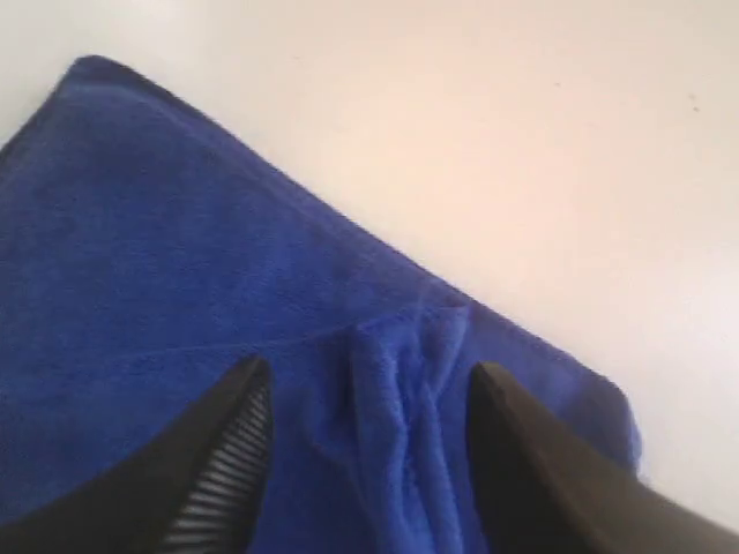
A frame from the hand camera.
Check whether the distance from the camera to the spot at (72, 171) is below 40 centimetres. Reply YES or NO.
YES
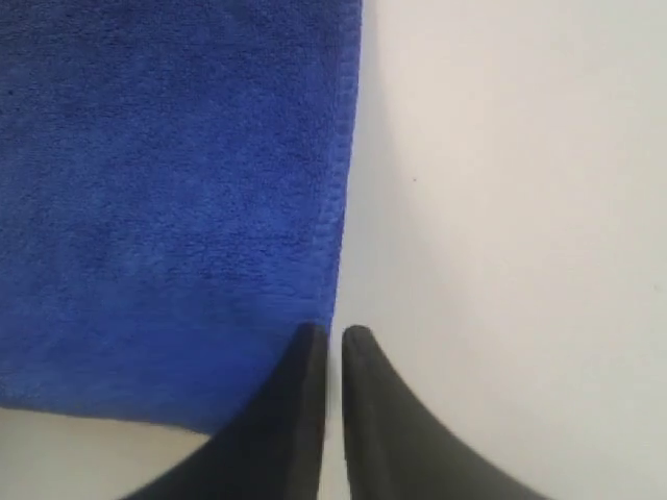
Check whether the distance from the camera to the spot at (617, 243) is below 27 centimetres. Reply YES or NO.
YES
